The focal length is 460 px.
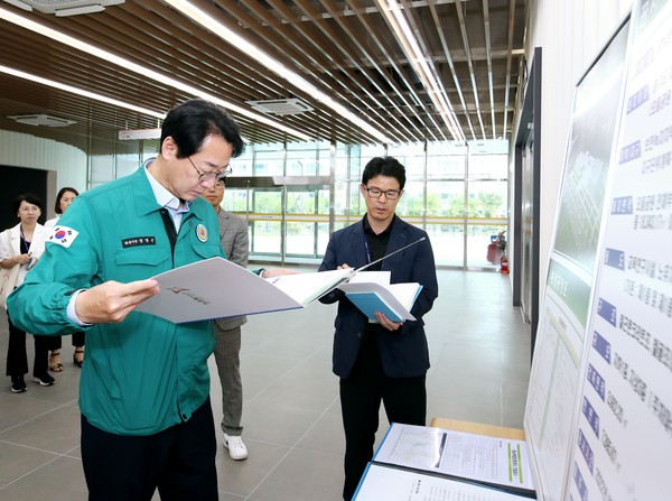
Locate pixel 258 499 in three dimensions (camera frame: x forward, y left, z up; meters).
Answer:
(2.56, 0.43, -1.39)

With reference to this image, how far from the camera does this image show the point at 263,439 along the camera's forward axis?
325cm

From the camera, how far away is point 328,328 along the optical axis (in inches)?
257

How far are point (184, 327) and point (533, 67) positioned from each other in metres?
3.12

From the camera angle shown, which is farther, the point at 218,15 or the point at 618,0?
the point at 218,15

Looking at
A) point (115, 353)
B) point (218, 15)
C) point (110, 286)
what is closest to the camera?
point (110, 286)

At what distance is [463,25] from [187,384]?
523 centimetres

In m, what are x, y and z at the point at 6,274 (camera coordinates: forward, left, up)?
(4.24, 3.04, -0.22)

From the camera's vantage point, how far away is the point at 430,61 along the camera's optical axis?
21.0 ft

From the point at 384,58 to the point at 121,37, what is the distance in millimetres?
3529

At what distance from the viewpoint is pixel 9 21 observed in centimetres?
535

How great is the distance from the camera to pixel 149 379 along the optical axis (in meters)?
1.43

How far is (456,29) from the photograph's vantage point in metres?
6.69

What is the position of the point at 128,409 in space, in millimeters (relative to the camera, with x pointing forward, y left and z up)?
(1399, 632, -484)

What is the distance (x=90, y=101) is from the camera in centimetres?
902

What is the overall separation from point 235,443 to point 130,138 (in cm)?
866

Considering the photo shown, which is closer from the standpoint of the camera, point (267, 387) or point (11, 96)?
point (267, 387)

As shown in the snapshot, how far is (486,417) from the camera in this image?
358 centimetres

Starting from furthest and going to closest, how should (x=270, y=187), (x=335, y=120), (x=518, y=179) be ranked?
(x=270, y=187)
(x=335, y=120)
(x=518, y=179)

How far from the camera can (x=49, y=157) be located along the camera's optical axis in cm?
1398

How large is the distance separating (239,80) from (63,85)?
322cm

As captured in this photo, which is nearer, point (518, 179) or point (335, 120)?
point (518, 179)

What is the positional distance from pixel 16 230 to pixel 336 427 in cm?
355
